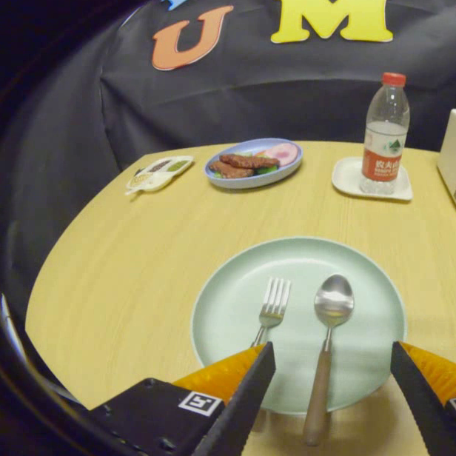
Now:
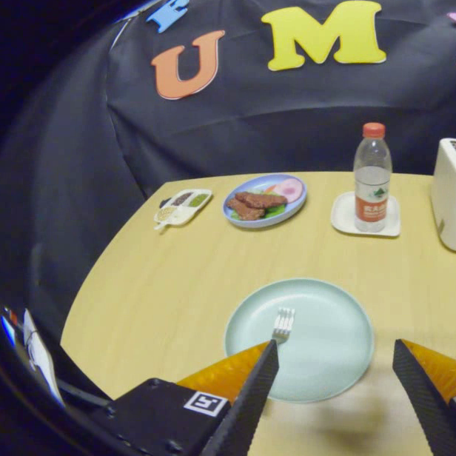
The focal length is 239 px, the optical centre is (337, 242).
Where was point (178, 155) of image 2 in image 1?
[162, 127]
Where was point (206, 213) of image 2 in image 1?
[184, 178]
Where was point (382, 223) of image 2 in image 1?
[392, 185]
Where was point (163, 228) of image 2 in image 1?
[135, 194]
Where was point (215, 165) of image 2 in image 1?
[201, 136]
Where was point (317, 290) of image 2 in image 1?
[321, 253]
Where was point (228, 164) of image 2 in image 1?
[214, 136]
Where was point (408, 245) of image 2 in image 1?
[423, 211]
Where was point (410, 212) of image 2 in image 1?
[419, 180]
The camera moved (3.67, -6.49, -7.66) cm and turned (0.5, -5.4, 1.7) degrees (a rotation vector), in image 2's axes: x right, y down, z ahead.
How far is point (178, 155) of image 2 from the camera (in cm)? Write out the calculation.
In image 1: (162, 127)
Lens distortion: too large to triangulate
Estimated depth ≈ 71.2 cm
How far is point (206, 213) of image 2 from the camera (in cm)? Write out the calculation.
In image 1: (184, 178)
Lens distortion: too large to triangulate
Estimated depth ≈ 55.1 cm
